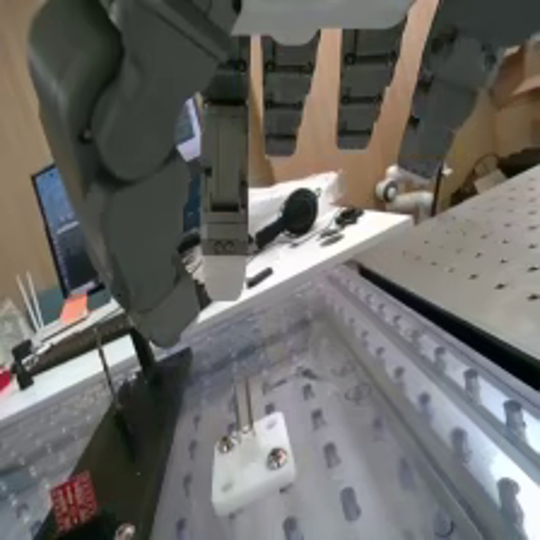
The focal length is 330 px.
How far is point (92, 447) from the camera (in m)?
0.229
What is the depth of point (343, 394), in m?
0.188
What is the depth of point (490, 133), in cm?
291.3
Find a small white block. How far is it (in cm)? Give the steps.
Position in the image: (254, 464)
Opposite edges: (214, 481), (290, 445)
Apparent size = √((290 − 214)² + (481 − 445)²) = 84 px
Real size ≈ 3.9 cm
Depth = focal length × real size / apparent size = 330 × 3.9 / 84 = 15.3 cm
